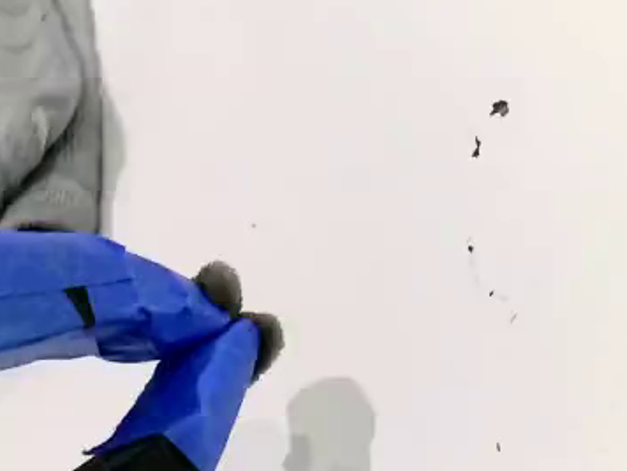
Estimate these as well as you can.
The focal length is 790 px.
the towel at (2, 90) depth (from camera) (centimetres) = 30.3
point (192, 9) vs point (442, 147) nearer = point (442, 147)
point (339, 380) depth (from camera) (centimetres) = 16.1
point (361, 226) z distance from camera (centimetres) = 17.2
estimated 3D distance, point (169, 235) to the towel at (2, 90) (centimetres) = 12.8
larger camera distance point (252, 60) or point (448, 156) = point (252, 60)
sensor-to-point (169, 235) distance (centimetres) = 21.8
